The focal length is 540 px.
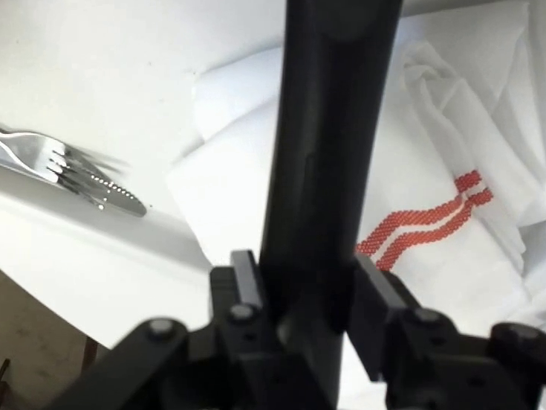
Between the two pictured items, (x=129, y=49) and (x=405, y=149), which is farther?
(x=129, y=49)

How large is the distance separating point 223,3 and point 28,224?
0.200m

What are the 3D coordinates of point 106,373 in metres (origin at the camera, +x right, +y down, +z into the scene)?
(-0.032, 0.032, 0.099)

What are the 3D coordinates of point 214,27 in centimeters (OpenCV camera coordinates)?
(-2.9, -8.7, 26.9)

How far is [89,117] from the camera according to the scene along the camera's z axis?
0.992 ft

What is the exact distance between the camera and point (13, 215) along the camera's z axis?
343 mm

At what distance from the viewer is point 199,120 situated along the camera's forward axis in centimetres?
28.6

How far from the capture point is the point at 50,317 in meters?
1.555

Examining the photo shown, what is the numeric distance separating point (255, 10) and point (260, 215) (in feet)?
0.327

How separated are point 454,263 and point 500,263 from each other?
22mm

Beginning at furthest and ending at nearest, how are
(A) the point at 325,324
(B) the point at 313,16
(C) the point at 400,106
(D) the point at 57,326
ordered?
(D) the point at 57,326 > (C) the point at 400,106 > (A) the point at 325,324 > (B) the point at 313,16

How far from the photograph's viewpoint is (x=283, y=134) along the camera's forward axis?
15.1 centimetres

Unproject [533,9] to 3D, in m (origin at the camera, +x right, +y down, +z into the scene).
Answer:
(0.113, -0.086, 0.263)

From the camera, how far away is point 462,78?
0.253 meters

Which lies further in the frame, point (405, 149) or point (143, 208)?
point (143, 208)

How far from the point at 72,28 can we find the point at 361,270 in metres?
0.201

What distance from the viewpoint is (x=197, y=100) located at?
285 millimetres

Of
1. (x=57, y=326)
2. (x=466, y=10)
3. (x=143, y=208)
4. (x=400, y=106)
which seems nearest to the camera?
(x=400, y=106)

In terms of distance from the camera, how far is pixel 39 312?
1.544 meters

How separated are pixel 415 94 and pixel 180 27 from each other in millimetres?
116

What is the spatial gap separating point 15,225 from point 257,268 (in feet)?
0.856

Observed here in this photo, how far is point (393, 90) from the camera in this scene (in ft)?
0.752

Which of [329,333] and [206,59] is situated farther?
[206,59]
